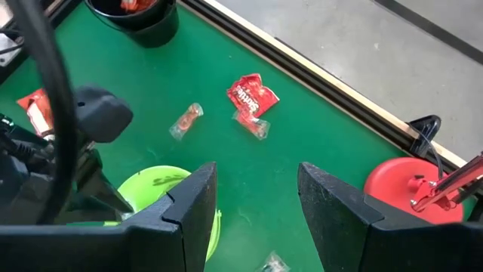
**Question:** How far are the tips of the gripper jaws from the green cup?
**Answer:** 12.4 in

**Question:** Along the approach direction, how far must the gripper still advance to reach the red packet at (253, 98)?
**Answer:** 13.8 in

